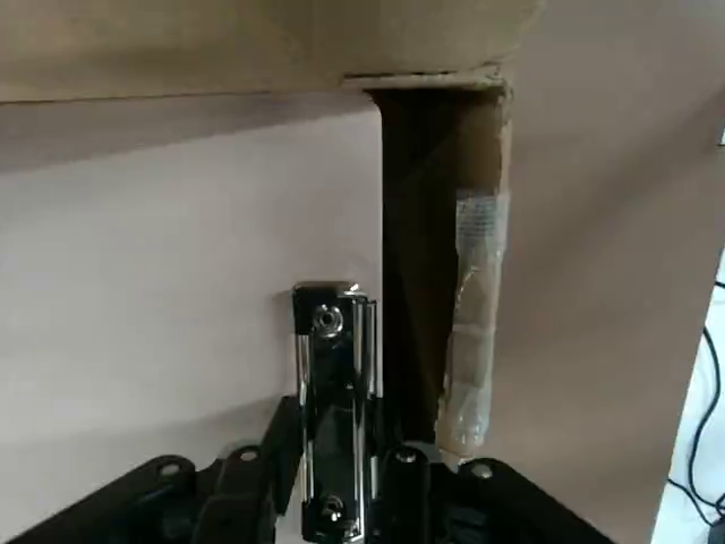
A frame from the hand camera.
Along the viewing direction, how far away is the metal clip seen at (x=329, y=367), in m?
~0.142 meters

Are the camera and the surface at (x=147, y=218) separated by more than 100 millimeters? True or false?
true

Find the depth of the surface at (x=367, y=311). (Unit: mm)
~143 millimeters

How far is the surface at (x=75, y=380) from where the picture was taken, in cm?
~16.8 centimeters

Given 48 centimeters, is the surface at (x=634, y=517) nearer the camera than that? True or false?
false

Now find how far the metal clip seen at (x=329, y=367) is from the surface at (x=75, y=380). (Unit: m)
~0.104 meters

